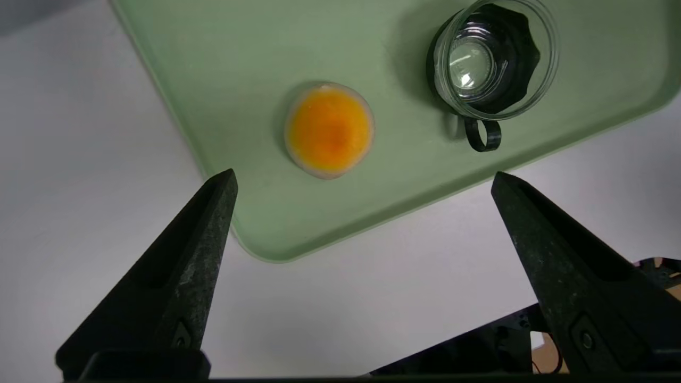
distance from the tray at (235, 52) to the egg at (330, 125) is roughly 88 mm
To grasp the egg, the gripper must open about 59 mm.
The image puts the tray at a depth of 243 mm.
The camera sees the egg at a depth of 230 mm.
